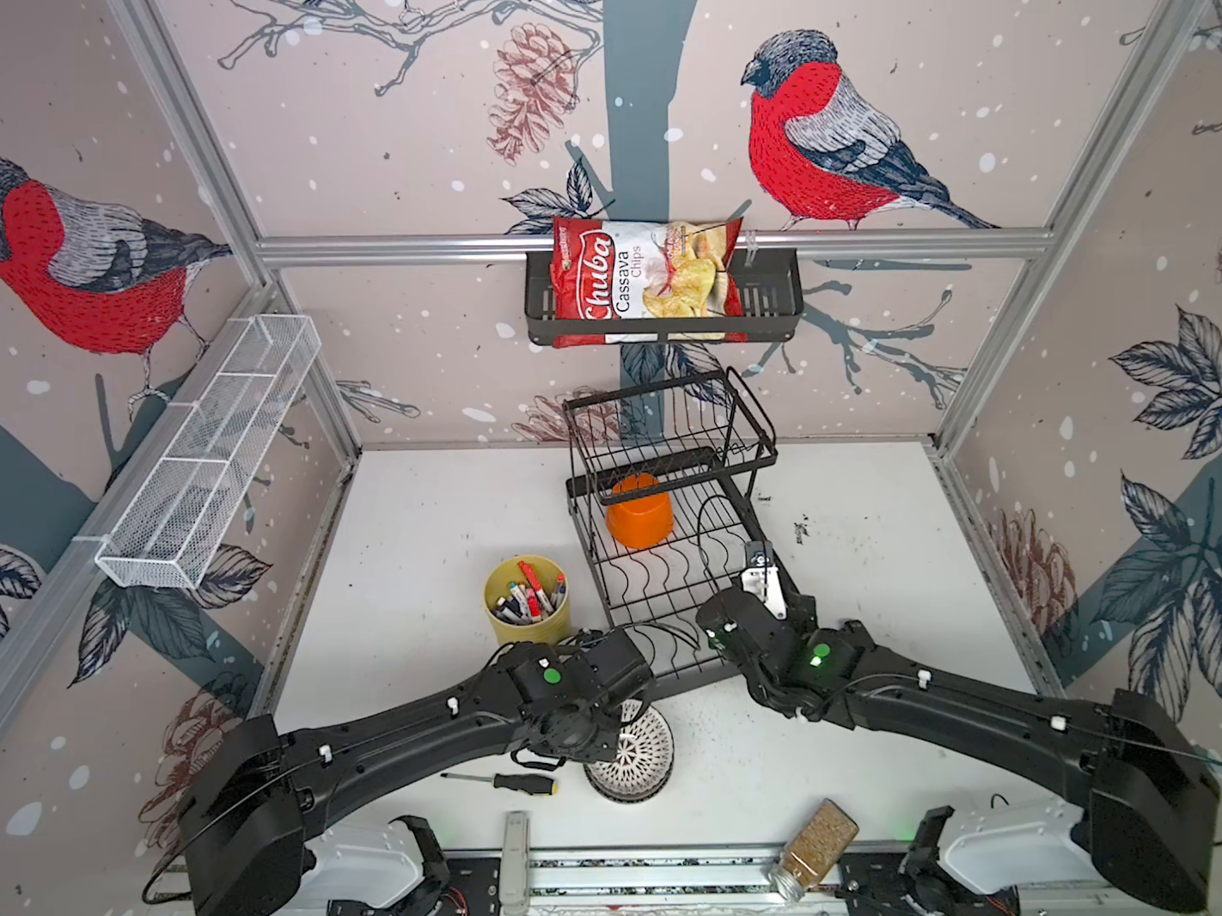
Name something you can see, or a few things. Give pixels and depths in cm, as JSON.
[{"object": "yellow black handled screwdriver", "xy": [533, 784], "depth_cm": 81.6}]
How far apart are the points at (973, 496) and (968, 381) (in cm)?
21.9
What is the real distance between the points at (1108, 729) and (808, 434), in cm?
87.9
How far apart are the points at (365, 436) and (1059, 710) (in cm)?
119.3
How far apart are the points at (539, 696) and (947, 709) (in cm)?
33.7
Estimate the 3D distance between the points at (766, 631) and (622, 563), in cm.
44.3
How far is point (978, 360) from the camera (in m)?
1.124
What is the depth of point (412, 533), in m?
1.098
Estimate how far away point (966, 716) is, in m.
0.491
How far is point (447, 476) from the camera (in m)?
1.201
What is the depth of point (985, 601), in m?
1.014
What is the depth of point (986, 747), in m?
0.484
